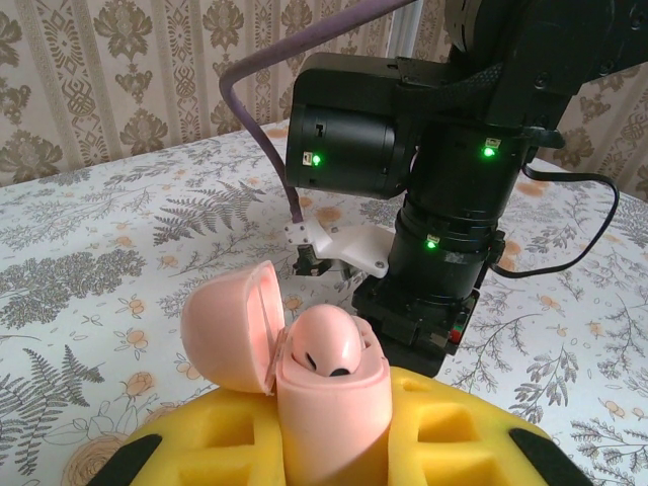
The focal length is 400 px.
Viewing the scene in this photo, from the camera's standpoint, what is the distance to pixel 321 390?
2.40 inches

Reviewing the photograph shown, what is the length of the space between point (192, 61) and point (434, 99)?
1.607 feet

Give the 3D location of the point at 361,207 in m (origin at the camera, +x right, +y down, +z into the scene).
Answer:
(0.044, -0.047, 0.507)

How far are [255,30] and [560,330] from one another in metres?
0.578

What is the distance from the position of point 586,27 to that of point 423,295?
15.0 centimetres

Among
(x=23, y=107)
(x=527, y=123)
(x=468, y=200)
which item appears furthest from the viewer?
(x=23, y=107)

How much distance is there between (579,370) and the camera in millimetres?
337

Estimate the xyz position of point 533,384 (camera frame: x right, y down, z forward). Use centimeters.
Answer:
(16.9, 11.5, 32.1)

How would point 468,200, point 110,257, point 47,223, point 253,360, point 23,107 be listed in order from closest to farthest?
point 253,360, point 468,200, point 110,257, point 47,223, point 23,107

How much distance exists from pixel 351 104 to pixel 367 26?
68.9 centimetres

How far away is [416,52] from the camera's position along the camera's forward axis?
0.843 meters

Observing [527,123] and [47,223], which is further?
[47,223]

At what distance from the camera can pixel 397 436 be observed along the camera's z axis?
0.201 feet

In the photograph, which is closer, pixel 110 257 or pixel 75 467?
pixel 75 467

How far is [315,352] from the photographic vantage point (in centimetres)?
6.7

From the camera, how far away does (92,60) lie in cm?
46.7

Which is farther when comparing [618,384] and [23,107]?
[23,107]

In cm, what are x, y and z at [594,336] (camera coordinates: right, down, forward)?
(25.4, 8.8, 37.1)

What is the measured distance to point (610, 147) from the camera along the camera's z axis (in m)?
0.663

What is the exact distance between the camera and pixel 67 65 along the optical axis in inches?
17.83

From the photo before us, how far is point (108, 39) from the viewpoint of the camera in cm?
47.0

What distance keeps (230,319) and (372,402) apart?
0.026 metres

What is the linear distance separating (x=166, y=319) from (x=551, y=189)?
1.879 feet
